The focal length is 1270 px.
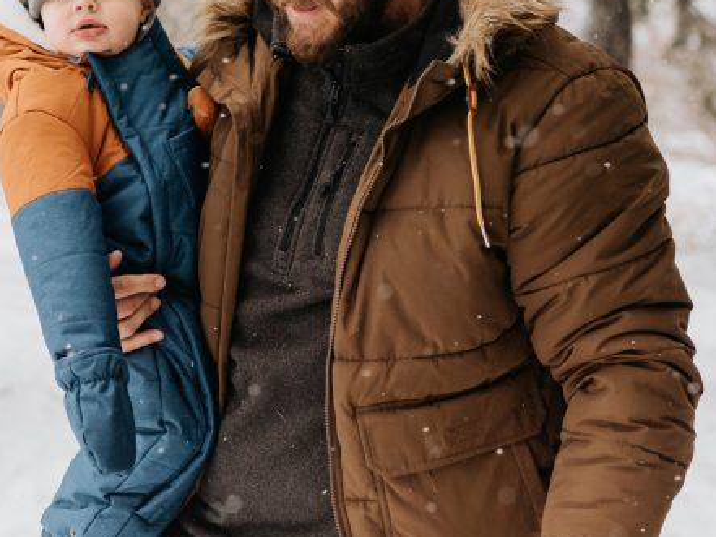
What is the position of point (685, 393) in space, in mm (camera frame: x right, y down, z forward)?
(437, 166, 1811)

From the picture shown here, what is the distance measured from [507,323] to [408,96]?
1.18ft

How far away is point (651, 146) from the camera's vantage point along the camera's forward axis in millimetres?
1872

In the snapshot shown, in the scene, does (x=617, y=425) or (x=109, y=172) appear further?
(x=109, y=172)

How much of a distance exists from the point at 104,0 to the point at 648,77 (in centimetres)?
2293

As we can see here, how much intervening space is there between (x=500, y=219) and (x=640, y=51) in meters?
25.3

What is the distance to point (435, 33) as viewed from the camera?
1.98m

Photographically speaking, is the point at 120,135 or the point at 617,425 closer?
the point at 617,425

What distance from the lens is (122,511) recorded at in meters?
2.07

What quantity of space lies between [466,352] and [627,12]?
1247cm

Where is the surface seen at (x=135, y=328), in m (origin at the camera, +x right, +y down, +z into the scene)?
(-0.37, 0.10, 2.07)

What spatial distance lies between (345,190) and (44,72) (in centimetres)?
61

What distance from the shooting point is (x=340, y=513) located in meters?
1.92

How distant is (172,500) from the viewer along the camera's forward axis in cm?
207

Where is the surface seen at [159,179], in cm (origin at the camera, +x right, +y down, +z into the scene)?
(-34, -15, 214)

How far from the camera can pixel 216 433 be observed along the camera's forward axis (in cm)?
209

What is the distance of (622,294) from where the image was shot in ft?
5.92

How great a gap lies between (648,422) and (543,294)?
0.22 meters

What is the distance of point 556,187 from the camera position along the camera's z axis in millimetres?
1811

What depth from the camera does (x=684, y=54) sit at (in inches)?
695
